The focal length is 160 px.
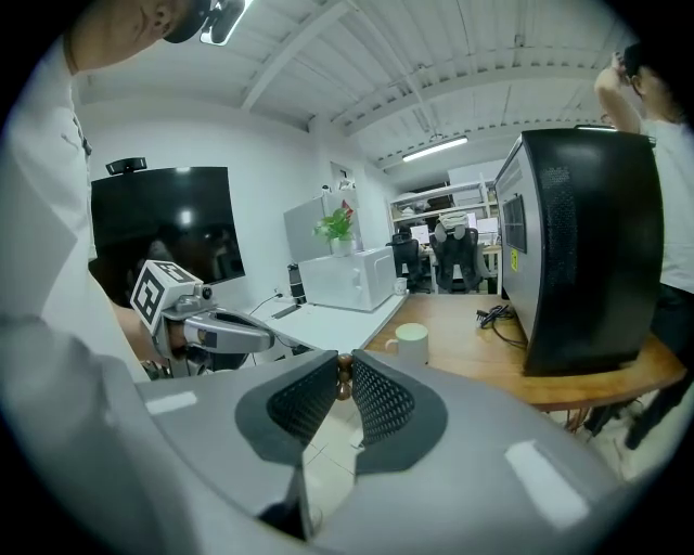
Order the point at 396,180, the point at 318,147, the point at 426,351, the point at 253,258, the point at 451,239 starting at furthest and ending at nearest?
1. the point at 396,180
2. the point at 318,147
3. the point at 451,239
4. the point at 253,258
5. the point at 426,351

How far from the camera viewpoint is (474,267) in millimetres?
1511

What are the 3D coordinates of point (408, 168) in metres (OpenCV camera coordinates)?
(1.523, -2.655, 3.578)

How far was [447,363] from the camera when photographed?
356mm

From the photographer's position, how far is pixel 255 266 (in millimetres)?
1293

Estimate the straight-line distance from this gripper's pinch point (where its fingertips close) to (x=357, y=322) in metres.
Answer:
0.560

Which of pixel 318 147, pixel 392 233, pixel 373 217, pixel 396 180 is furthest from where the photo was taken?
pixel 396 180

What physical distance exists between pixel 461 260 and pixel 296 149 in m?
2.304

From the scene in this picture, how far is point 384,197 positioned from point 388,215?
411mm

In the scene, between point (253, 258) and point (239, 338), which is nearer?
point (239, 338)

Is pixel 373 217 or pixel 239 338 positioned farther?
pixel 373 217

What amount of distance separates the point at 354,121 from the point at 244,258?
8.636 feet

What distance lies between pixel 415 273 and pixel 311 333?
231.8cm

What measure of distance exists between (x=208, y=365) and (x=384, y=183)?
418.3cm

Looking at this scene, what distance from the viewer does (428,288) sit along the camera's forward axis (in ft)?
9.283

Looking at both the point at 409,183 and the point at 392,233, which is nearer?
the point at 392,233

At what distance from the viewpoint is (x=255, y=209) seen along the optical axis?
129.6cm

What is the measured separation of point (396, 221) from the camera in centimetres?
356.5

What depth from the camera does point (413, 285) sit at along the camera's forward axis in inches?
108.15

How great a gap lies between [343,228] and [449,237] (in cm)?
134.4

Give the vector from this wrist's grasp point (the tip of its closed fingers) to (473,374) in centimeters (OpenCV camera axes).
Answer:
(30.2, 18.4, 18.7)

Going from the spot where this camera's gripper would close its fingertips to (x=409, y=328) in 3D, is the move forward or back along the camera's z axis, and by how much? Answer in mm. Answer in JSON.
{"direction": "forward", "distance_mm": 299}

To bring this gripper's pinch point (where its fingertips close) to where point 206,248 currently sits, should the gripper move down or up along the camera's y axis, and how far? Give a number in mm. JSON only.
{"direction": "up", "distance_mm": 193}

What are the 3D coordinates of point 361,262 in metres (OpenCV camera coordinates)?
(0.056, -0.044, 0.652)

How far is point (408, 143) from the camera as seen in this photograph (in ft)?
9.004

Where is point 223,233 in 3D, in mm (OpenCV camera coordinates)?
(-735, -239, 824)

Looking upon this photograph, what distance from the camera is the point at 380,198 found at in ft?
10.608
